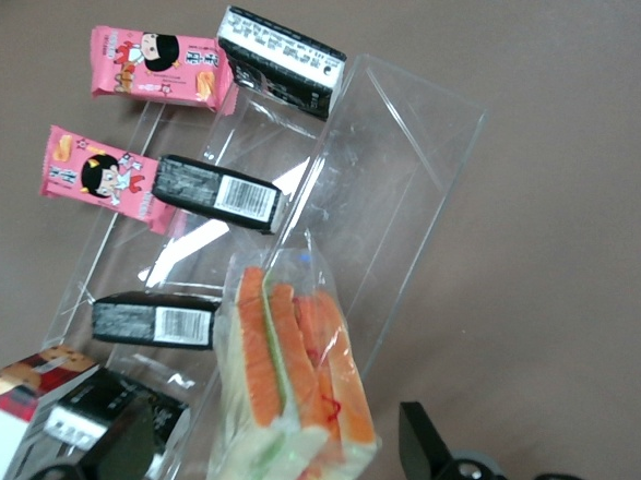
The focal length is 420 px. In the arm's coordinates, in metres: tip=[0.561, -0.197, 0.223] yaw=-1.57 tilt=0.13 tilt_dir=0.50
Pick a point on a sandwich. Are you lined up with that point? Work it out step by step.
Sandwich: at (293, 382)
Spot straight below the gripper: (279, 406)
Error right in the picture ≈ 0.006 m
Error up in the picture ≈ 0.011 m
Picture right, in the arm's axes = (cos(yaw), sin(yaw)) = (cos(-1.57), sin(-1.57)) = (0.001, -1.000)
Picture up, in the arm's axes = (-sin(yaw), cos(yaw)) = (1.000, 0.001)
Move = error right × picture right + error up × picture up = 0.006 × (0.001, -1.000) + 0.011 × (1.000, 0.001) = (0.011, -0.006) m
Target = tip + move = (0.561, -0.197) + (0.011, -0.006) = (0.572, -0.203) m
Distance to move = √(0.011² + (-0.006)²) = 0.013 m
Lined up (within 0.02 m)? 0.013 < 0.02, so yes
